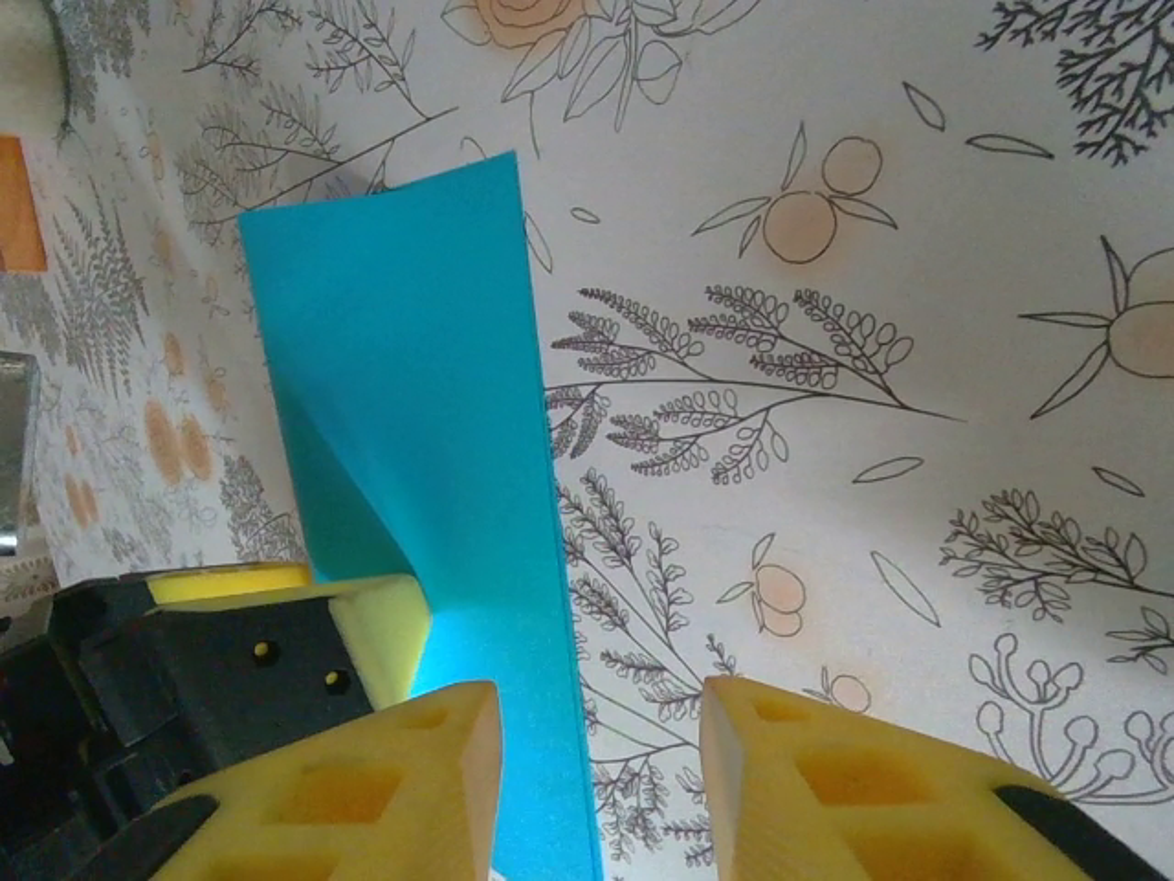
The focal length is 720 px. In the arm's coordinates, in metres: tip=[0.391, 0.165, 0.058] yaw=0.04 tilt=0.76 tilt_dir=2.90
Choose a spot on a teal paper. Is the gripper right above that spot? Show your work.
Teal paper: at (393, 294)
Spot straight below the gripper: (771, 593)
Error right in the image ≈ -0.102 m
Error up in the image ≈ 0.050 m
Image right, in the arm's axes = (cos(yaw), sin(yaw)) = (cos(0.04), sin(0.04)) = (0.999, 0.040)
Image up, in the arm's axes = (-sin(yaw), cos(yaw)) = (-0.040, 0.999)
Move = error right * image right + error up * image up = -0.102 * (0.999, 0.040) + 0.050 * (-0.040, 0.999) = (-0.104, 0.046) m
Goal = tip + move = (0.391, 0.165) + (-0.104, 0.046) = (0.287, 0.211) m
Length of the move = sqrt((-0.104)^2 + 0.046^2) = 0.114 m
Lined up (within 0.02 m)? 0.114 >= 0.02, so no
